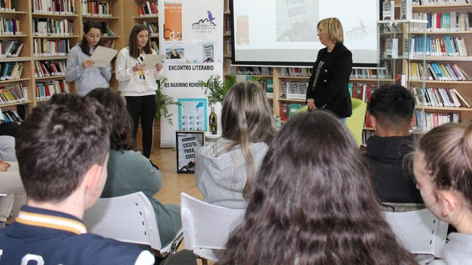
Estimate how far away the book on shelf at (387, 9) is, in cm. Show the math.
Edge pixels: (388, 0), (388, 20)
Real size ~ 20.3 cm
Apparent size = 20 - 0 = 20 px
Focal length ~ 430 px
Depth = focal length * real size / apparent size = 430 * 20.3 / 20 = 436.4 cm
